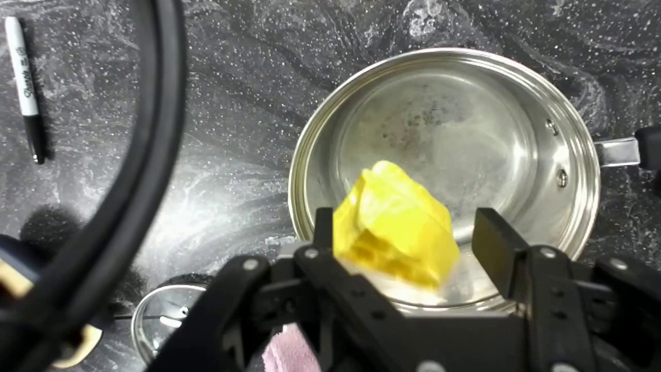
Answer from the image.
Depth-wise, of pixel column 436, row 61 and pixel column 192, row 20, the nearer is pixel column 436, row 61.
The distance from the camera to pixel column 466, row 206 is 31.8 cm.
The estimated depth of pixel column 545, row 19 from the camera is 27.1 cm.
